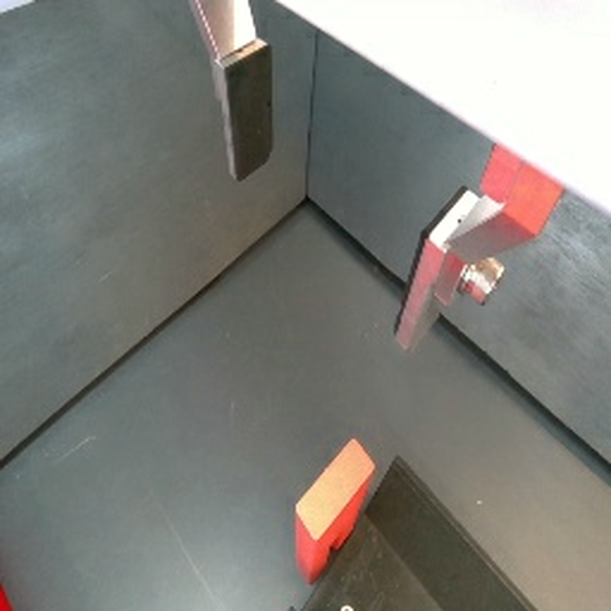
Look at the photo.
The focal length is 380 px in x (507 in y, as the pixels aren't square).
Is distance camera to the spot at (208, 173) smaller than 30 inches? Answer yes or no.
yes
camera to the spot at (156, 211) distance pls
roughly 12.9 inches
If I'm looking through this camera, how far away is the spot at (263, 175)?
roughly 15.1 inches
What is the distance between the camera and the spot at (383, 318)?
roughly 13.6 inches
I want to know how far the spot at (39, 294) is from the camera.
roughly 11.3 inches
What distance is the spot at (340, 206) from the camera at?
roughly 15.4 inches
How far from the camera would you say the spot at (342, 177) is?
roughly 15.3 inches
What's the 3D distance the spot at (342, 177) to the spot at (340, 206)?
roughly 0.9 inches
